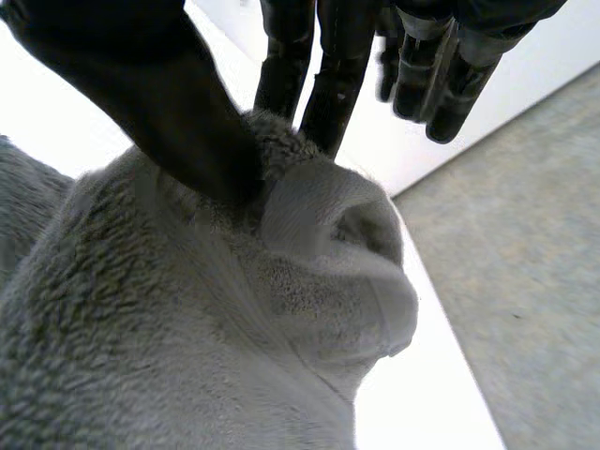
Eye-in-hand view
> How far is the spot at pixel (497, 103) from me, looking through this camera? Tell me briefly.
It's about 72.4cm away.
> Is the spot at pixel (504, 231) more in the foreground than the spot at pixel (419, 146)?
Yes
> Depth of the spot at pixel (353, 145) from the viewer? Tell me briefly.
It's 74.5cm away.
